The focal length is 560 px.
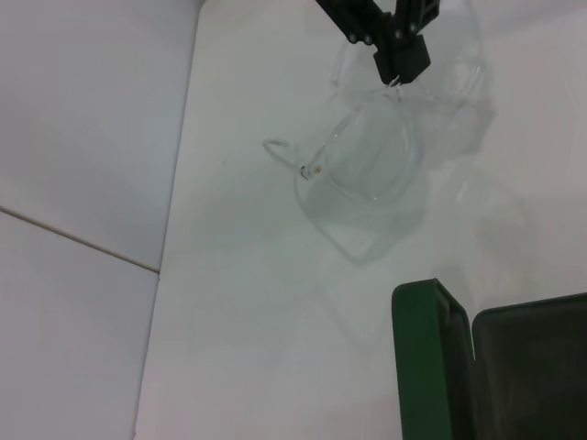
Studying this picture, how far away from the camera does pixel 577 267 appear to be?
0.281 m

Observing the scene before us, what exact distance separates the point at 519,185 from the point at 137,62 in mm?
373

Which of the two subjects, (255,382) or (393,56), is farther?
(255,382)

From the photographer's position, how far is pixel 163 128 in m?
0.537

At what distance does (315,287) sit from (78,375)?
18.4 centimetres

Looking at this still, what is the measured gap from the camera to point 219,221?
49.5 cm

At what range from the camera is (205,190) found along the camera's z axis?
20.78 inches

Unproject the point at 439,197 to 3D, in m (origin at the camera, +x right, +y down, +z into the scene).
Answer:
(0.095, -0.015, 0.349)

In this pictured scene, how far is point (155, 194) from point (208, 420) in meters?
0.204

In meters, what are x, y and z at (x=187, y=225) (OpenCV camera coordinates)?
(-0.093, 0.004, 0.523)

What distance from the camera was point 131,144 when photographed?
1.650 ft

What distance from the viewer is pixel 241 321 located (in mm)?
429

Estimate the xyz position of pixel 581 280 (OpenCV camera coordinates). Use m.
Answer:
(0.145, 0.029, 0.278)

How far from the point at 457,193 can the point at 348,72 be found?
0.158 m

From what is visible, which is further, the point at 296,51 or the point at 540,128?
the point at 296,51

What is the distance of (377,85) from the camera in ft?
1.384

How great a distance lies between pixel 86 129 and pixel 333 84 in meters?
0.209

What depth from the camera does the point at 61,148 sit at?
0.449 meters

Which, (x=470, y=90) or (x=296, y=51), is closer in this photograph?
(x=470, y=90)

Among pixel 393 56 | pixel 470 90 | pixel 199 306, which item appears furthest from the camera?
pixel 199 306

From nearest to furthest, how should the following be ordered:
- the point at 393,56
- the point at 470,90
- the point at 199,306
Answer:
1. the point at 393,56
2. the point at 470,90
3. the point at 199,306

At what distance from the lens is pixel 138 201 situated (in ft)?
1.613

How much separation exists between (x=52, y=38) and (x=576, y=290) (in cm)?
43.1
